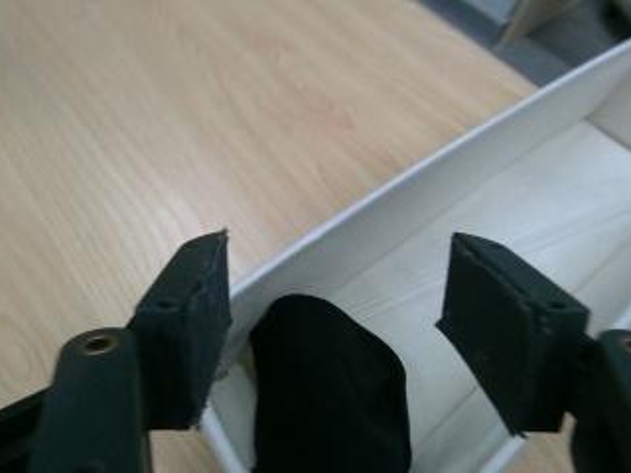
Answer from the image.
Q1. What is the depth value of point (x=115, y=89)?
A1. 34.1cm

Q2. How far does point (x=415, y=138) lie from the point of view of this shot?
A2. 35.4cm

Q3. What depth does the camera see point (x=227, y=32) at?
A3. 39.6cm

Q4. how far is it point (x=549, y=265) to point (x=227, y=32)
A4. 33.6cm

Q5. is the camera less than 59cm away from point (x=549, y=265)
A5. yes

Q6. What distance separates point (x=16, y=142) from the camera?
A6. 30.2cm

